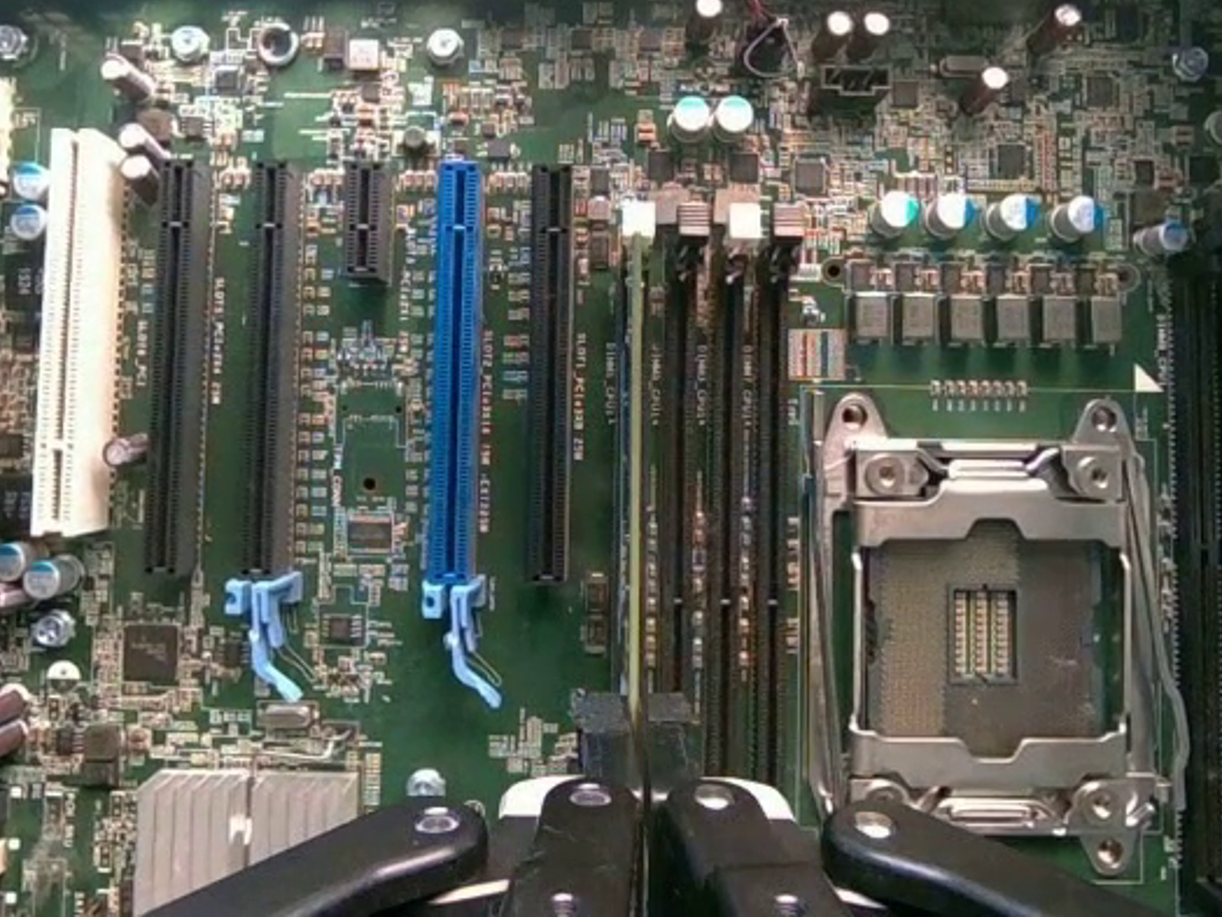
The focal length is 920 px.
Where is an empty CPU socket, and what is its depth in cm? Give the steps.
Pixel: (980, 612)
Edges: (852, 614), (1132, 614)
Size in pixels = 1132 − 852 = 280 px
Real size ≈ 6.2 cm
Distance from the camera = focal length × real size ÷ size in pixels = 920 × 6.2 ÷ 280 = 20.4 cm
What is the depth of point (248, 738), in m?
0.20
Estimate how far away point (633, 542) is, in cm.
19.5
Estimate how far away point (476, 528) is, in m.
0.20
